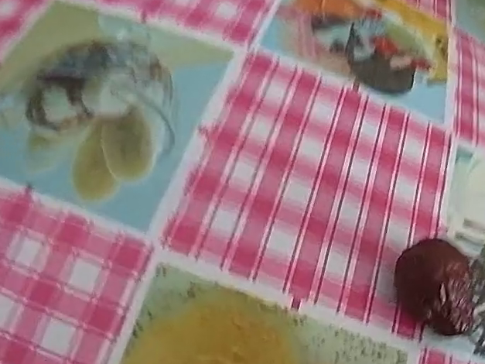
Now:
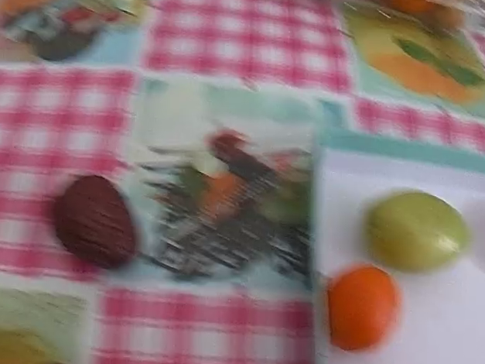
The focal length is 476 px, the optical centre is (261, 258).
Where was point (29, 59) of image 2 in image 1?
[343, 75]
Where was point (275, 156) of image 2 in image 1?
out of view
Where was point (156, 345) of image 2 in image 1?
out of view
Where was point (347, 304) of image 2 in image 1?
out of view
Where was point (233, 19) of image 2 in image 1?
out of view
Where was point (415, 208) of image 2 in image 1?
out of view
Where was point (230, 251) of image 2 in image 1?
out of view
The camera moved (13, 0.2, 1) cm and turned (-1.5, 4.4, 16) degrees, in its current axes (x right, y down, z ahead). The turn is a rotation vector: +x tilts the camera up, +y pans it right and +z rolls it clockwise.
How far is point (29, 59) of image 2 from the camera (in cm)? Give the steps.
Match in image 1: (343, 75)
Lens distortion: too large to triangulate
Depth by eye ~ 23.2 cm
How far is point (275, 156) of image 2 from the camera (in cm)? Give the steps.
Match in image 1: out of view, so can't triangulate
Depth by eye ~ 23.8 cm
